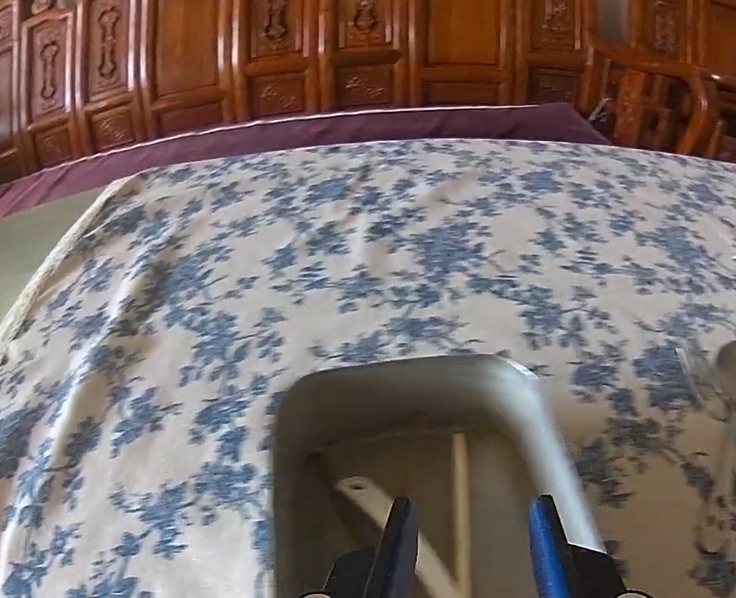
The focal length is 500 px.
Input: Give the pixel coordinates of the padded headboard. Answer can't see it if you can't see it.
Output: can't see it
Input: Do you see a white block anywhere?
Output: no
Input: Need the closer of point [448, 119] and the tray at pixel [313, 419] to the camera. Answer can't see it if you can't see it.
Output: the tray at pixel [313, 419]
